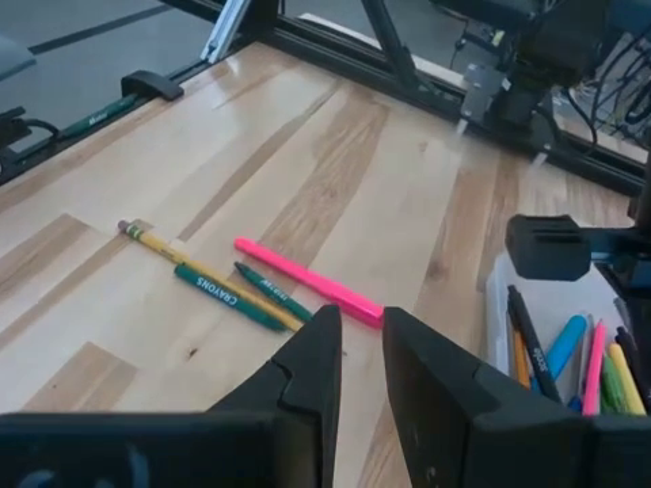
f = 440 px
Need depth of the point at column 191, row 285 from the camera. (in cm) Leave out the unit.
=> 30.6
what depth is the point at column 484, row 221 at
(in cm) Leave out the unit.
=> 44.4
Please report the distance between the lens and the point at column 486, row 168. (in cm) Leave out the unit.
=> 52.0
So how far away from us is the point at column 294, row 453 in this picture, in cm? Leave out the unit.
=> 4.0
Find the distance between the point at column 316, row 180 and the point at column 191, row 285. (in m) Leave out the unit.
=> 0.171
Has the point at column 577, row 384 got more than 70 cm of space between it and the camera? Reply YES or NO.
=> NO
